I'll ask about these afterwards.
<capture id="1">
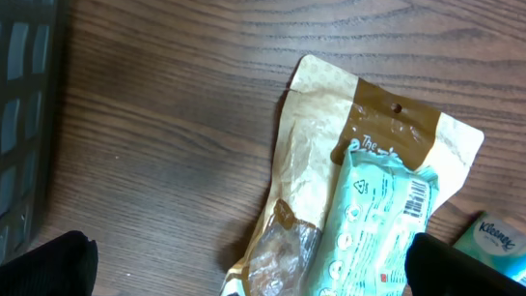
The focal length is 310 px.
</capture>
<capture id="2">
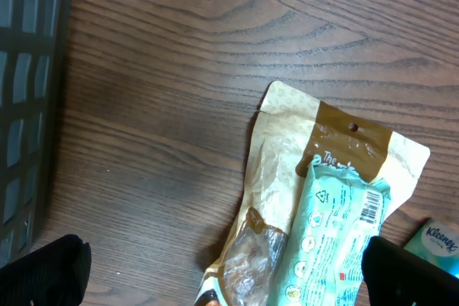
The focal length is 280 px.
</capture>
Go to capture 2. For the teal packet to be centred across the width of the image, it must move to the left.
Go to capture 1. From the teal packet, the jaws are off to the left as seen in the photo.
